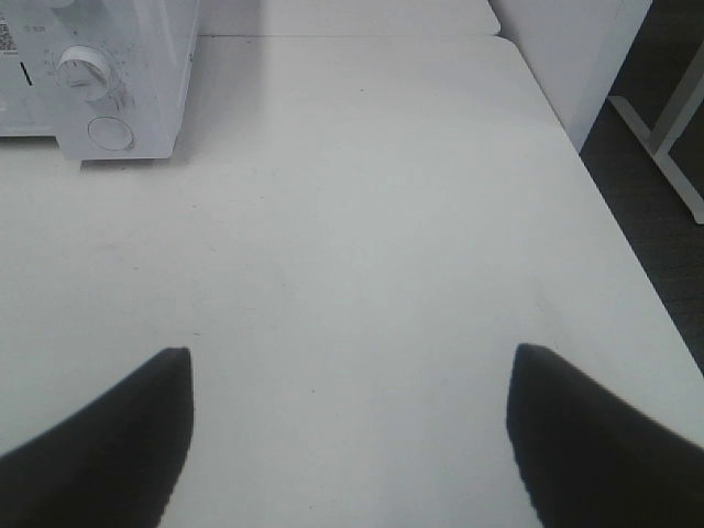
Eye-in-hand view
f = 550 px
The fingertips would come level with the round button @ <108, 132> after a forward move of 0.378 meters.
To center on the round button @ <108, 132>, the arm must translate left.
